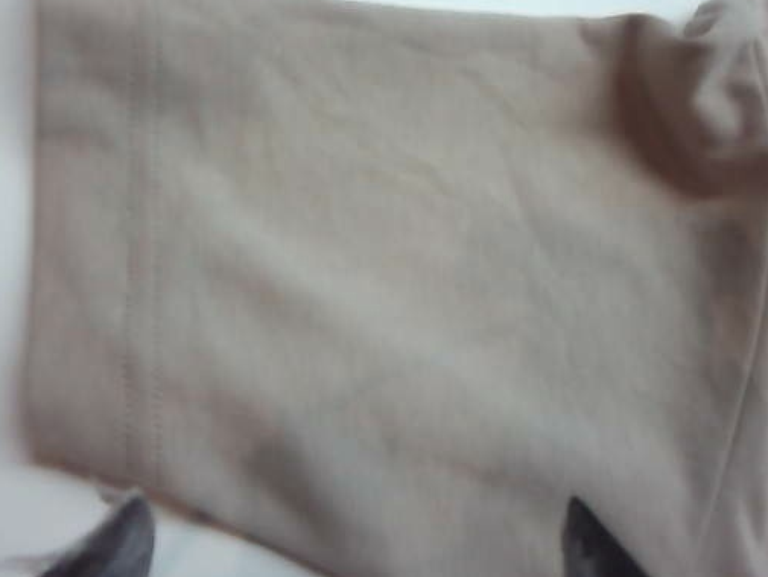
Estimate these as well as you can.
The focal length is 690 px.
Q: How far back from the lens is the flat sleeve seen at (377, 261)?
A: 189 millimetres
